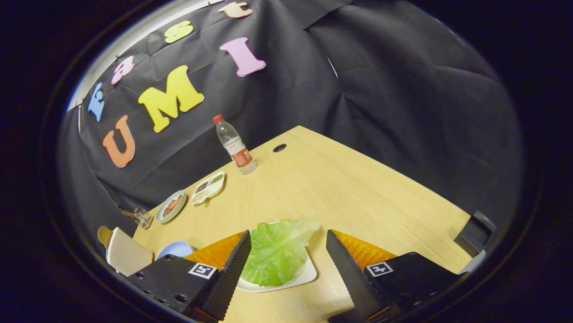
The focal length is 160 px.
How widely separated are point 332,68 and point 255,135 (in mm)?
631

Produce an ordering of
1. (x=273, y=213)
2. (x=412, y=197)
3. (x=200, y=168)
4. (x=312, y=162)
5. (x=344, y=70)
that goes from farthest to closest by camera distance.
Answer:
(x=200, y=168) → (x=344, y=70) → (x=312, y=162) → (x=273, y=213) → (x=412, y=197)

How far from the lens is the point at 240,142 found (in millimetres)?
495

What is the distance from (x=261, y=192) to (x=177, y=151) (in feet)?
2.162

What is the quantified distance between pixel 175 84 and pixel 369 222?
1.033 m

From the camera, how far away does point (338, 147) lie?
16.54 inches

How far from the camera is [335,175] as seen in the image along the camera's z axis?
324 millimetres

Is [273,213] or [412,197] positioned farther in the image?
[273,213]

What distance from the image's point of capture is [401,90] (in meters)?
0.424

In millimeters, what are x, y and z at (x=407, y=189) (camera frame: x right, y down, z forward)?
(202, 54, 198)

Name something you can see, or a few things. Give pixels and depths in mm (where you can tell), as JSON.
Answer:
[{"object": "divided dish", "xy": [209, 187], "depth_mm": 523}, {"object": "round dish", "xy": [171, 206]}, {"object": "white tray", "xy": [304, 276], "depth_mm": 146}]

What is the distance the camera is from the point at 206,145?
773 mm

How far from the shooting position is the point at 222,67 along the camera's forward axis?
2.098 ft

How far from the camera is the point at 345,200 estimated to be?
0.252m

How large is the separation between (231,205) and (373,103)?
77.5cm

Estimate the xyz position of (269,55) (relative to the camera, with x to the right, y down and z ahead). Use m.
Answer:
(-0.103, -0.676, 0.671)

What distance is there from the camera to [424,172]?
51.3cm

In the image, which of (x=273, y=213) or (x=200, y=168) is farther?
(x=200, y=168)
